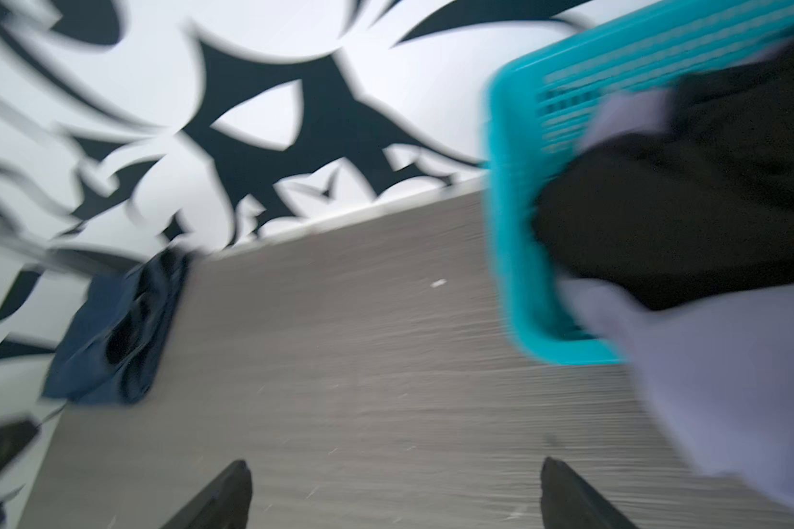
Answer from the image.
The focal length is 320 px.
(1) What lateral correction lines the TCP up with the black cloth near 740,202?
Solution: 21.6 cm to the right
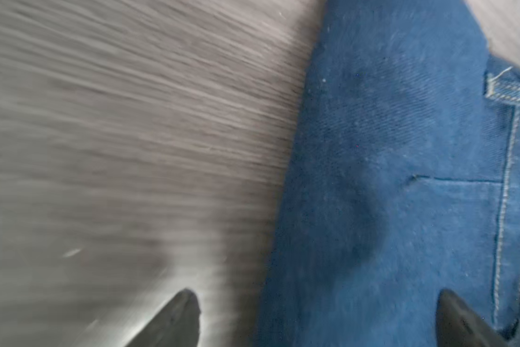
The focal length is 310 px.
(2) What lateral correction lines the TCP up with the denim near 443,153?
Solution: 5.8 cm to the right
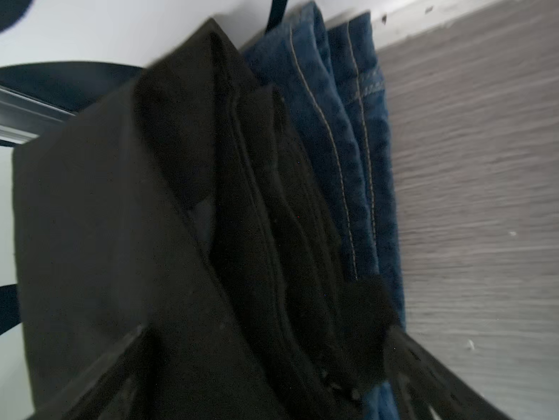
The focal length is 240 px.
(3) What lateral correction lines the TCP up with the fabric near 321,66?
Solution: 3.1 cm to the right
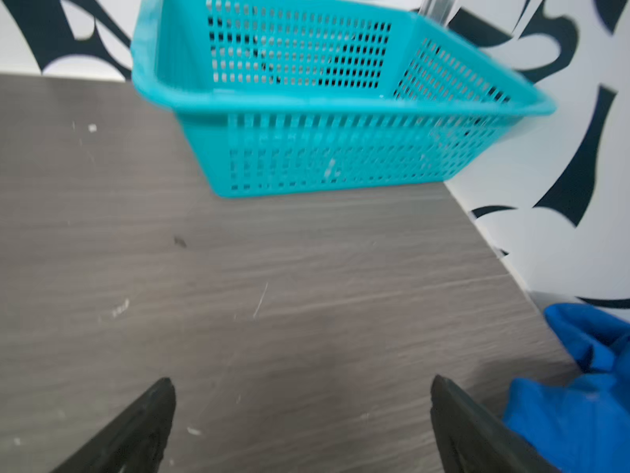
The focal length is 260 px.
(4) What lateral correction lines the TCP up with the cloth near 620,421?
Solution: 17.4 cm to the right
